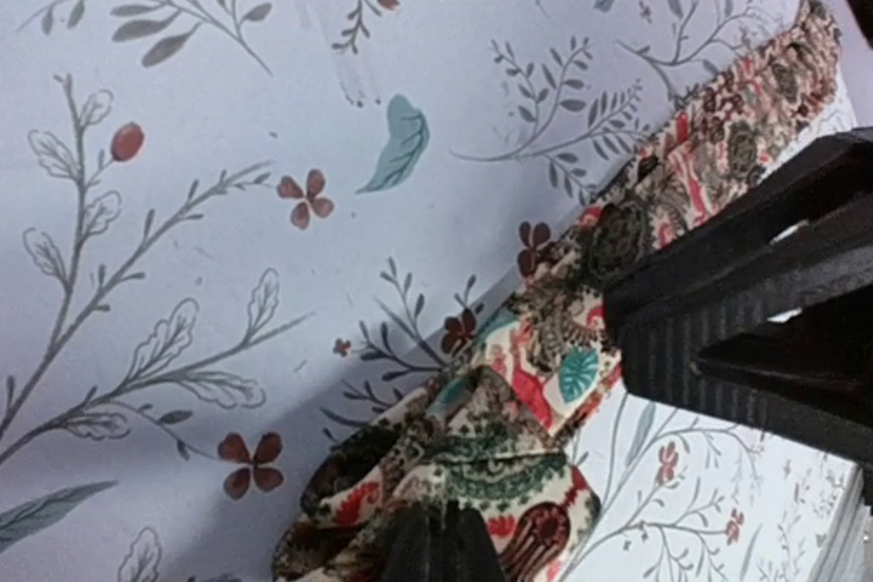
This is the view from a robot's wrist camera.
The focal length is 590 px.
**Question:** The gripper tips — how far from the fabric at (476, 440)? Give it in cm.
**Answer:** 1.8 cm

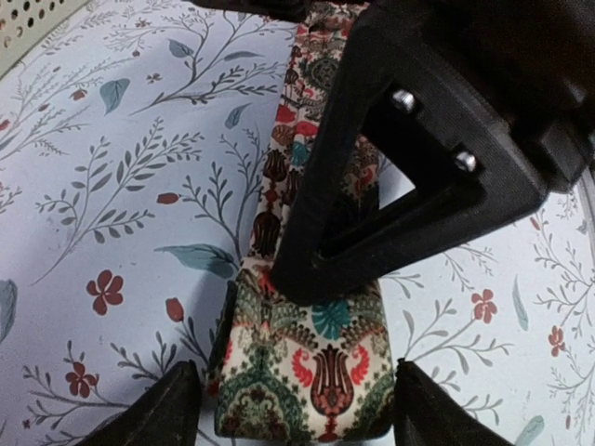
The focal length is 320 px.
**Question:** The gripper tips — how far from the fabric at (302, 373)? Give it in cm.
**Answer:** 1.4 cm

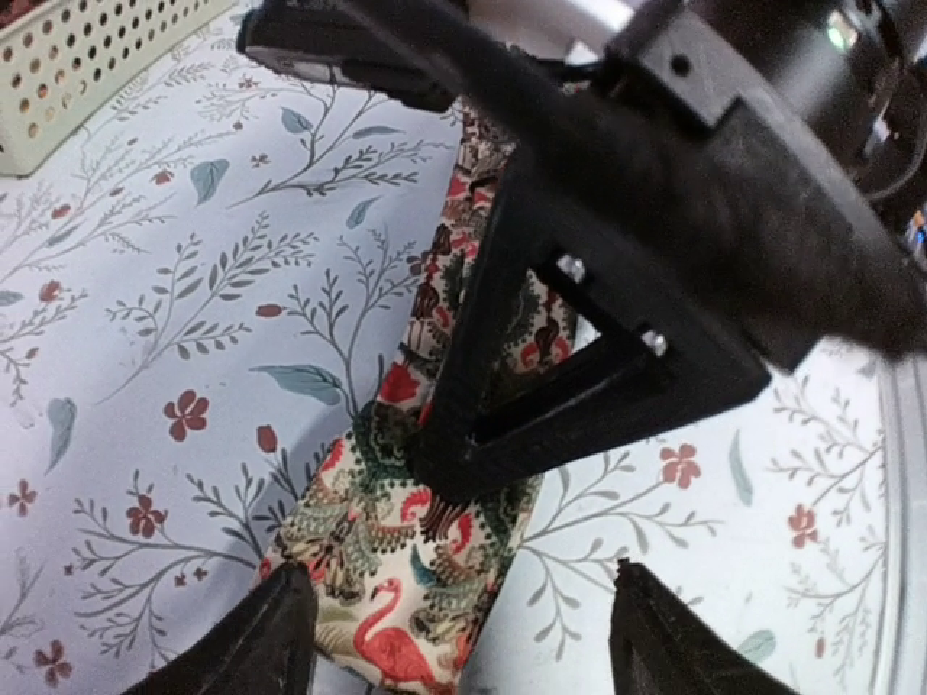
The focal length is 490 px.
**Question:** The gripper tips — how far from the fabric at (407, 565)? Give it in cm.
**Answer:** 1.6 cm

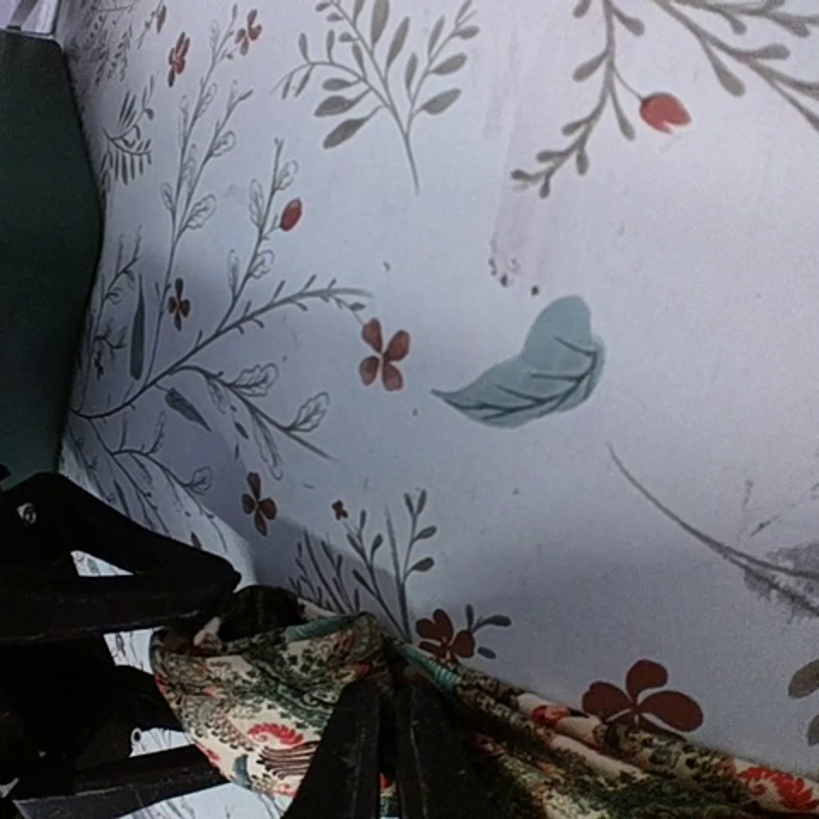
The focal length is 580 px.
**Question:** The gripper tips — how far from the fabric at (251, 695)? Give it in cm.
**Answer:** 2.5 cm

